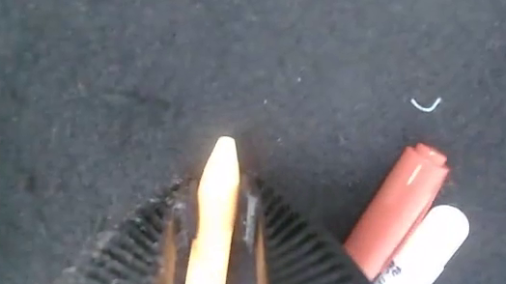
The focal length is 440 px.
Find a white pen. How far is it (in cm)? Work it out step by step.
Pixel: (432, 253)
Edge pixels: (404, 244), (441, 273)
Span in the image = sqrt((441 - 404)**2 + (273 - 244)**2) = 47 px
Physical span ~ 1.4 cm
Distance = focal length * physical span / span in the image = 440 * 1.4 / 47 = 13.1 cm
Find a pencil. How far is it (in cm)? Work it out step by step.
Pixel: (206, 274)
Edge pixels: (190, 252), (229, 257)
Span in the image = sqrt((229 - 190)**2 + (257 - 252)**2) = 39 px
Physical span ~ 1.1 cm
Distance = focal length * physical span / span in the image = 440 * 1.1 / 39 = 12.4 cm
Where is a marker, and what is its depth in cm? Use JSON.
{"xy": [393, 210], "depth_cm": 11.5}
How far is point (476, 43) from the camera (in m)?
0.106
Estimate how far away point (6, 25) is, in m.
0.102
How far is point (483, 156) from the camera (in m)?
0.117
